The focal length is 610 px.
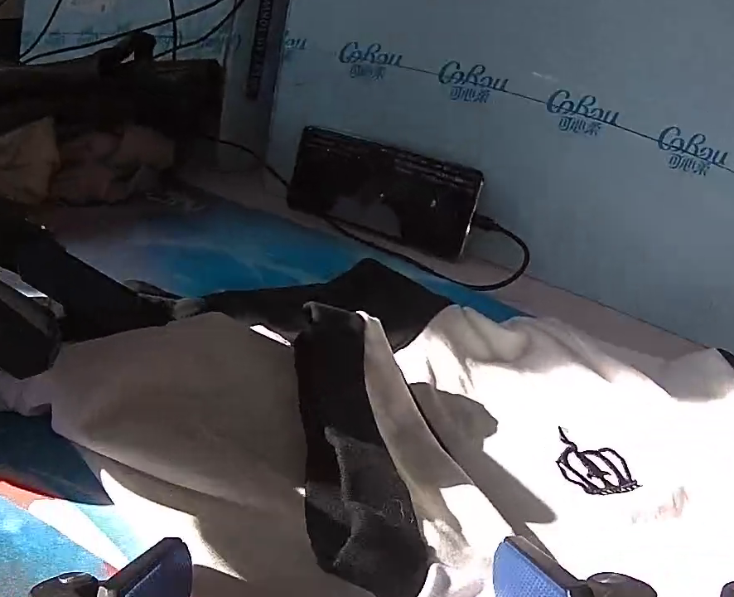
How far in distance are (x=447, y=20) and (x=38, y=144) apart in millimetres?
333

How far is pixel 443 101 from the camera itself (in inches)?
18.47

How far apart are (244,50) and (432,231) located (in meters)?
0.288

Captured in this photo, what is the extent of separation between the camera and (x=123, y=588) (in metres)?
0.083

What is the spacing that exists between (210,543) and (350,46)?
43.1 cm

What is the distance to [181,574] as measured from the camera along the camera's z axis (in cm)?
10.3

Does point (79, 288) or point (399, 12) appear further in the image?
point (399, 12)

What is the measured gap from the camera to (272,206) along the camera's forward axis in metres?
0.531

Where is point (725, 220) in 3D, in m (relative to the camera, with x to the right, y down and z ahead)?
(0.270, -0.069, 0.410)

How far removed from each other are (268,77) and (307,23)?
0.139 m

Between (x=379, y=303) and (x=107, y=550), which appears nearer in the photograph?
(x=107, y=550)

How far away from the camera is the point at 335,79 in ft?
1.635

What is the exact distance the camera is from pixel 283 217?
501 millimetres

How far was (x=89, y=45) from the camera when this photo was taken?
2.088 ft

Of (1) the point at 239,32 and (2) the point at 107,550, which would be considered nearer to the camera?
(2) the point at 107,550

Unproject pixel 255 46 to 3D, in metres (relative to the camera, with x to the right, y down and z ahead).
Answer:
(-0.110, -0.263, 0.594)

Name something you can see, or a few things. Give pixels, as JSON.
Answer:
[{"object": "white T-shirt", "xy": [592, 419]}]

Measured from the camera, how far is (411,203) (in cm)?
47.9
